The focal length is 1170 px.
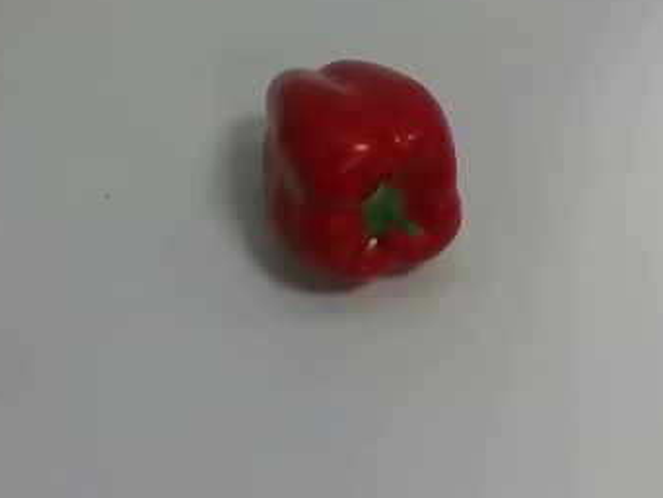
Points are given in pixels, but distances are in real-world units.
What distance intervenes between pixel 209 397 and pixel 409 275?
95mm

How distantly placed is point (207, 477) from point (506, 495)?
10.2 cm

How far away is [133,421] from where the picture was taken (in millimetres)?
415

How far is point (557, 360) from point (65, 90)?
9.35 inches

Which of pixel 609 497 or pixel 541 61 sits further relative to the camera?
pixel 541 61

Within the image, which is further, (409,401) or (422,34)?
(422,34)

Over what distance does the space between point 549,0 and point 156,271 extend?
241mm

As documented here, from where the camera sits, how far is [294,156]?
0.431 m

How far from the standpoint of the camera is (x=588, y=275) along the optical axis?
0.464 m

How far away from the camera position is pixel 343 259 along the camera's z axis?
437 mm

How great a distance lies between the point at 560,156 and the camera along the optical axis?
1.647 ft

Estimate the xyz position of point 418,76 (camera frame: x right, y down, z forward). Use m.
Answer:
(0.040, -0.078, 0.527)

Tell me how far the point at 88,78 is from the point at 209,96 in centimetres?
5.4

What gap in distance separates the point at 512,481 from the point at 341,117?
0.142 meters

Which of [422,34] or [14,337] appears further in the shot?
[422,34]

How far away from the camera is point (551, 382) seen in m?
0.434

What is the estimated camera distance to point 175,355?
1.417 feet

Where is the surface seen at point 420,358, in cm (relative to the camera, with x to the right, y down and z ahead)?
(3.3, 4.1, 43.8)

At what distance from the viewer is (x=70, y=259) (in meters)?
0.453

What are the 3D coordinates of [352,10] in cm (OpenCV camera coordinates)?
(1.0, -11.3, 55.0)

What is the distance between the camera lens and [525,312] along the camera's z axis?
1.484ft
